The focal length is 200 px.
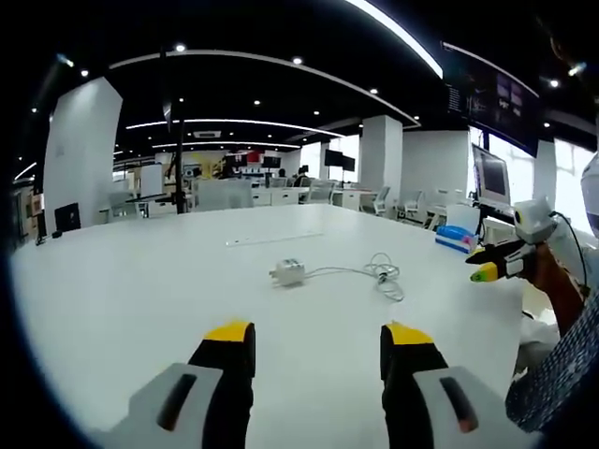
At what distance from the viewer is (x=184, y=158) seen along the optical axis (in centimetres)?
473.9

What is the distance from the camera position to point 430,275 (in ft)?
1.162

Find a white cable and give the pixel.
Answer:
(379, 275)

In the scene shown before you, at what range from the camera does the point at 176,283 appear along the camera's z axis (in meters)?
0.282

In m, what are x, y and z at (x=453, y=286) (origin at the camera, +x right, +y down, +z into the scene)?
(0.275, 0.108, 0.301)

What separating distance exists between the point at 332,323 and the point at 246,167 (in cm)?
546.5

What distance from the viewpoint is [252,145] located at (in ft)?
18.011

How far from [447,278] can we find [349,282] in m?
0.220

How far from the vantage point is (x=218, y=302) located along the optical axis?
255 millimetres

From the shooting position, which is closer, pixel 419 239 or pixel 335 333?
pixel 335 333

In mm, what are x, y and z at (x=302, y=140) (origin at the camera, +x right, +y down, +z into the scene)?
(-281, -2734, 5540)

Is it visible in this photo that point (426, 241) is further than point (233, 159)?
No

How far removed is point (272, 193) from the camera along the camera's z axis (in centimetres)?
259.0

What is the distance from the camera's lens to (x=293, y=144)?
5576mm

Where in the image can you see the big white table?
[122,289]

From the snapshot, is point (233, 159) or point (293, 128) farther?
point (293, 128)

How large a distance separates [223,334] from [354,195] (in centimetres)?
345.9

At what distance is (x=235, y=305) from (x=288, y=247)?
260mm

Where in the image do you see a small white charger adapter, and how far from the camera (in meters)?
[288,271], 0.316 meters

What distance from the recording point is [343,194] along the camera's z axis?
10.606 feet
